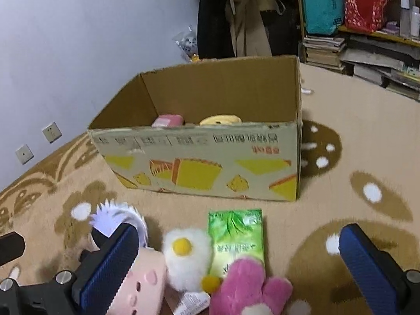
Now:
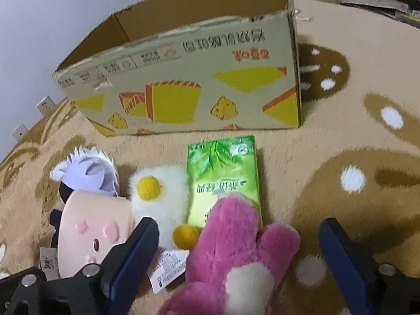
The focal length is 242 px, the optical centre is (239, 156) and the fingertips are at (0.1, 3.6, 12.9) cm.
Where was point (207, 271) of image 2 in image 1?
[228, 308]
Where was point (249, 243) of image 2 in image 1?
[258, 290]
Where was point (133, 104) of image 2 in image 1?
[161, 169]
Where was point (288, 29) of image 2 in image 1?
[296, 135]
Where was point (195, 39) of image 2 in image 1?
[224, 134]
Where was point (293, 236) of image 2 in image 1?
[288, 286]
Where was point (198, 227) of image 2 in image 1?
[219, 277]
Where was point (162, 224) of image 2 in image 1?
[190, 274]
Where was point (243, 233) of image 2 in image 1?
[254, 283]
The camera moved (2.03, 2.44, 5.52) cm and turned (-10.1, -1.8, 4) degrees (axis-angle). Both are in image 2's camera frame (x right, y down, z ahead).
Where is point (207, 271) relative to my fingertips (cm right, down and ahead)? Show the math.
Same point in image 1: (228, 308)
Lens distortion: noticeable, but triangulation still works here
With the camera's turn undone = (228, 308) rotated by (10.1, 1.8, -4) degrees = (245, 254)
Disparity in x = 245 - 207 = 38 px
Pixels from centre = 245 - 239 = 6 px
Depth = (focal length * move right - pixels from centre * move ahead) / disparity = (242 * 2.03 - 6 * 5.52) / 38 = (491.26 - 33.12) / 38 = 458.14 / 38 = 12.1 cm
Right of the camera: about -1.7 cm
Down from the camera: about 6.3 cm
Offset = (right, down, depth) - fingertips = (-1.7, 6.3, 12.1) - (0.1, 3.6, 12.9) = (-1.8, 2.7, -0.8) cm
Is that point where the fingertips would close? no
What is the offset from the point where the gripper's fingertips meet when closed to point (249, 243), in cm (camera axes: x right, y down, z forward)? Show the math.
Same point in image 1: (258, 290)
Lens distortion: too large to triangulate
Depth by eye: about 12.4 cm
Right of the camera: about 0.6 cm
Down from the camera: about 4.7 cm
Offset = (right, down, depth) - fingertips = (0.6, 4.7, 12.4) - (0.1, 3.6, 12.9) = (0.5, 1.1, -0.5) cm
Is that point where the fingertips would close? yes
